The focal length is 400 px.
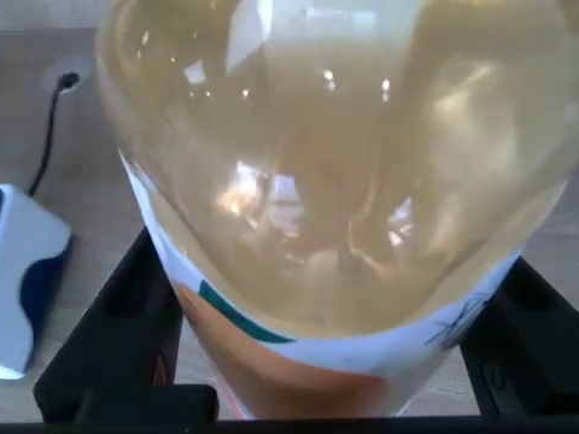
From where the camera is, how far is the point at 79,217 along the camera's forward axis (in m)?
0.307

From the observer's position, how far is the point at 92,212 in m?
0.310

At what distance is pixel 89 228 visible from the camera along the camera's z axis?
0.302 m

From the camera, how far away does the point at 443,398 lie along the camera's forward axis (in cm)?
21.7

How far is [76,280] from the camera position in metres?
0.277

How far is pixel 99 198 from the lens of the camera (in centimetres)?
31.9

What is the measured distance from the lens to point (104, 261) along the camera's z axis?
28.5 centimetres
